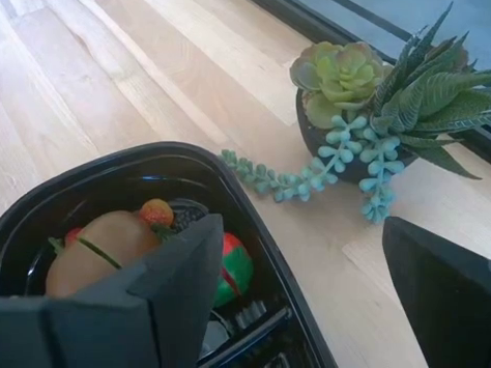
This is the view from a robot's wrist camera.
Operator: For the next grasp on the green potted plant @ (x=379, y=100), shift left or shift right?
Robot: right
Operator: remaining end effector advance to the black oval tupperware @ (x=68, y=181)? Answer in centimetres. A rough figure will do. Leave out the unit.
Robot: 11
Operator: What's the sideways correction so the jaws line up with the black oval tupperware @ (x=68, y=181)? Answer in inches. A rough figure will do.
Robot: 6 to the left
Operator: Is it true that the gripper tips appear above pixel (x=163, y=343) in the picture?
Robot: yes
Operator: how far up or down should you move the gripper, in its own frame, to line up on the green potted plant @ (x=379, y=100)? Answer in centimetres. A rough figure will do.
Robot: 3 up
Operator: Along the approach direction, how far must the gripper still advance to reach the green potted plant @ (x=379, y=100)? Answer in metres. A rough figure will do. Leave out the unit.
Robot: 0.11
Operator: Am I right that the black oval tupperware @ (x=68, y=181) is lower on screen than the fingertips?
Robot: no
